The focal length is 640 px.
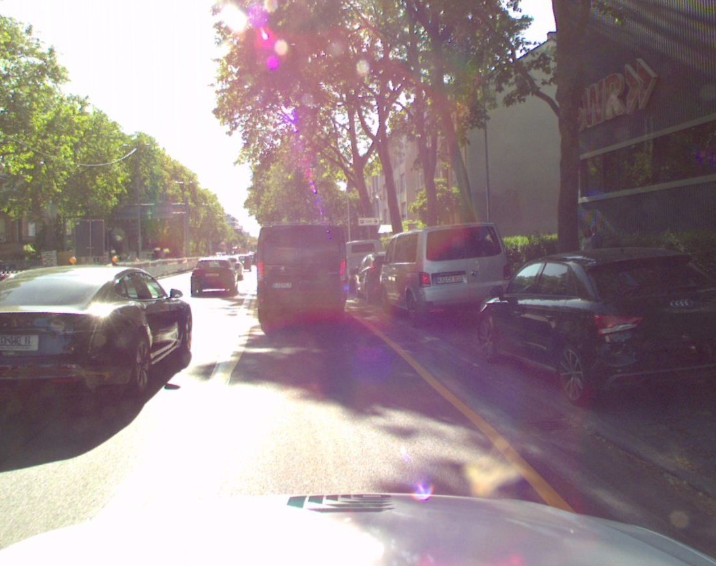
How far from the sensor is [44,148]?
38828mm

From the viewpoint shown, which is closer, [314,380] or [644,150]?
[314,380]

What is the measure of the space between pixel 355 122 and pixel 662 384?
31.2 metres

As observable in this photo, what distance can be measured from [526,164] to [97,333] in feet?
144

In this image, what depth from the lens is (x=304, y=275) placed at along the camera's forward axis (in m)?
13.8

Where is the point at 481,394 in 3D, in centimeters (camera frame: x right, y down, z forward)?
(128, 115, 686)

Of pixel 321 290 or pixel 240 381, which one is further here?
pixel 321 290

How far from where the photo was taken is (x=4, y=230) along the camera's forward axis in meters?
62.0

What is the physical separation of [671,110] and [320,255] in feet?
44.3

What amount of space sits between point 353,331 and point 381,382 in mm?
4789

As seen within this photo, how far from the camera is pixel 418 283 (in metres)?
12.1

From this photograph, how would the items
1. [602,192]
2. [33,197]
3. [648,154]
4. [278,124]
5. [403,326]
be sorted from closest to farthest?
[403,326]
[648,154]
[602,192]
[278,124]
[33,197]

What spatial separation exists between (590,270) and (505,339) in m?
1.76

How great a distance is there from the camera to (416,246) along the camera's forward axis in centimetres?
1207

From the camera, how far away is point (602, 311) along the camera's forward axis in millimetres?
5919

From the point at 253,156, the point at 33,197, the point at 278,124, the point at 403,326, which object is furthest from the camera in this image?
the point at 33,197

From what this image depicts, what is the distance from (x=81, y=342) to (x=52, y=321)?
1.08 feet

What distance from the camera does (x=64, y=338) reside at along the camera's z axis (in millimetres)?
5780

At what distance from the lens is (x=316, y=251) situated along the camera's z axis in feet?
45.4

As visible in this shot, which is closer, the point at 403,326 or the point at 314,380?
the point at 314,380

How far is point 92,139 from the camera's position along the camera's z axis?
185 ft

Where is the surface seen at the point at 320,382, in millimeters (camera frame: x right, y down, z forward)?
(-454, 1160, 7611)

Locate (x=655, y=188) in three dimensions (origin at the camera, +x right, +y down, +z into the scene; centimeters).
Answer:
(982, -311, 2148)
